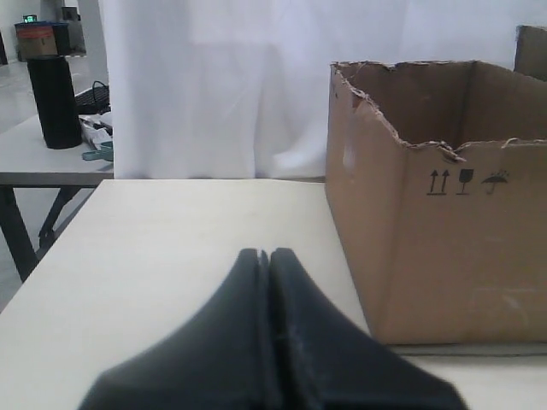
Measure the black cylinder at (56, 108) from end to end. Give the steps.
Actual size ≈ 19.0 cm
Edges: (45, 55), (66, 148)
Apparent size = √((66 − 45)² + (148 − 55)²) = 95 px
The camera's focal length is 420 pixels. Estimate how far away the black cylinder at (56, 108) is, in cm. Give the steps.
Distance from the camera = focal length × actual size / apparent size = 420 × 19.0 / 95 = 84.0 cm
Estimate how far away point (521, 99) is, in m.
0.497
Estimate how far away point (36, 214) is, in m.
1.050
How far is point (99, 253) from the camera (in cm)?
53.1
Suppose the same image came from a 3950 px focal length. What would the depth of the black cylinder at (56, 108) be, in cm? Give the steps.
Distance from the camera = focal length × actual size / apparent size = 3950 × 19.0 / 95 = 790.0 cm
